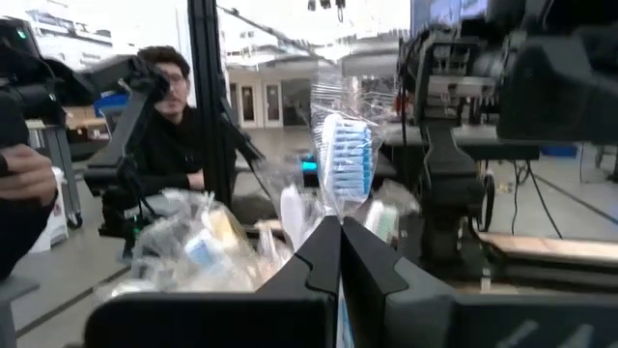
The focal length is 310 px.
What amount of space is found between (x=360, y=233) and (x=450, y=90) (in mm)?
157

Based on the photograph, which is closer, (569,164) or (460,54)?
(460,54)

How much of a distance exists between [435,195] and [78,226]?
3.361 meters

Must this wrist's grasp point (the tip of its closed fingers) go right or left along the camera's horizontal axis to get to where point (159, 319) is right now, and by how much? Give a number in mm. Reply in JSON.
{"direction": "left", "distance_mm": 27}

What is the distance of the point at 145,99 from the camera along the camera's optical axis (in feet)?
2.240

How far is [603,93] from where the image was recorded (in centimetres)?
14.2

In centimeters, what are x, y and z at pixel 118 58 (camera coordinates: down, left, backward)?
(-23.4, 38.5, -62.5)

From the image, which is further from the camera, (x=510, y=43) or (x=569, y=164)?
(x=569, y=164)

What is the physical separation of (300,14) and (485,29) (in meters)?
4.365

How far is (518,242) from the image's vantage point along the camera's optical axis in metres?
0.548

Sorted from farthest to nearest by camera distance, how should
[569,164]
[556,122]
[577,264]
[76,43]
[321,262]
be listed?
[569,164]
[76,43]
[577,264]
[556,122]
[321,262]

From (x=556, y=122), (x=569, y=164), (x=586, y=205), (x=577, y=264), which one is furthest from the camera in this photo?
(x=569, y=164)

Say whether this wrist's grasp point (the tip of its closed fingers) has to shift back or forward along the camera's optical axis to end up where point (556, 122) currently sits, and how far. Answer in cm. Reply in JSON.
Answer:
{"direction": "forward", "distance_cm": 5.8}

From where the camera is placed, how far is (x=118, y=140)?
62.2 cm

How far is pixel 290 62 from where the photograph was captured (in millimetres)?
4488

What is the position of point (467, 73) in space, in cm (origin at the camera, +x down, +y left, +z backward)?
(-6.6, -10.4, -20.3)

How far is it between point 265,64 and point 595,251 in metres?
4.454

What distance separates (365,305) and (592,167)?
560.4 cm

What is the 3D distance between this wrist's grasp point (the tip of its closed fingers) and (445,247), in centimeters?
39.0

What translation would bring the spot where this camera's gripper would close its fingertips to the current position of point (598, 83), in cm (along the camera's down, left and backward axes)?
(-6.1, -12.5, -3.7)

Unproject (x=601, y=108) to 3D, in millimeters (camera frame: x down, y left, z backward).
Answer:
(-31, -135, -144)

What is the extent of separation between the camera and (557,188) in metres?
3.696

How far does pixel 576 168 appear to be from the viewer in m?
4.403

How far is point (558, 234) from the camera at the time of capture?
8.286ft

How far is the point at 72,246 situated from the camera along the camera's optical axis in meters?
2.456

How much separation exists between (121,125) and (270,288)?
71.0 cm
